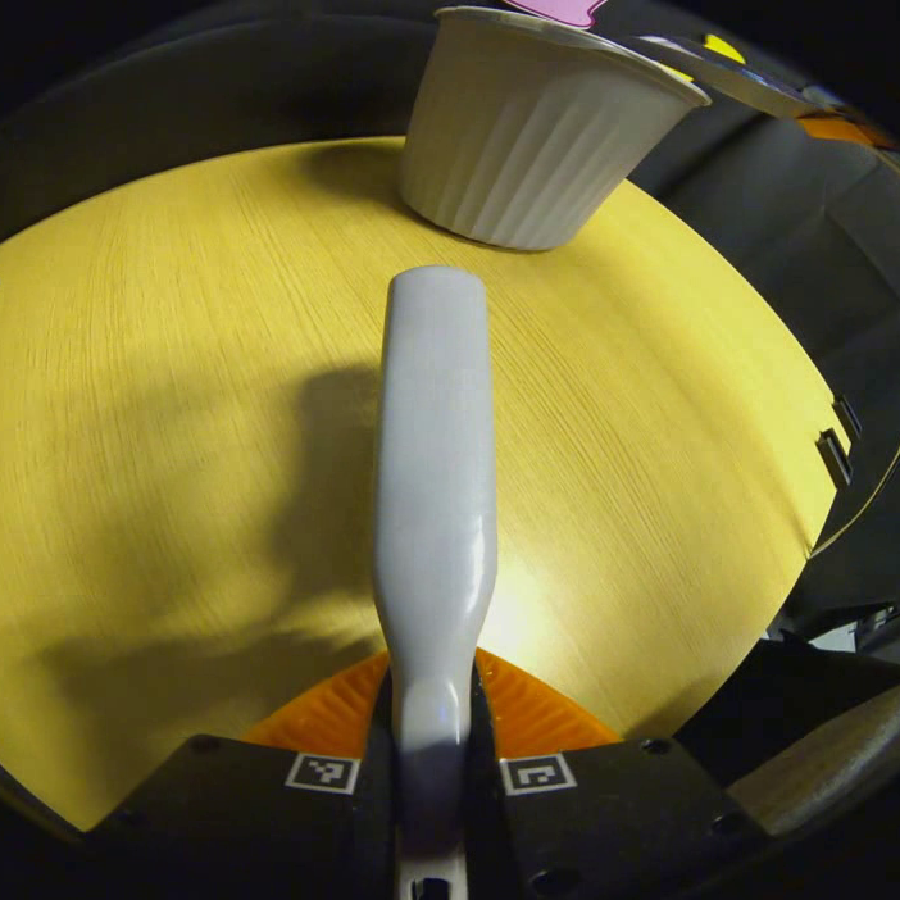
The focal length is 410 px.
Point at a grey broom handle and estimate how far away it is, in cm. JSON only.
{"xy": [435, 475], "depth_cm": 9.5}
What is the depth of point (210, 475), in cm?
15.1
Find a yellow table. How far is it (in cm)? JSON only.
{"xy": [127, 449], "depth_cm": 14.6}
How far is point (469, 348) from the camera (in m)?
0.108
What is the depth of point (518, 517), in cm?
17.2
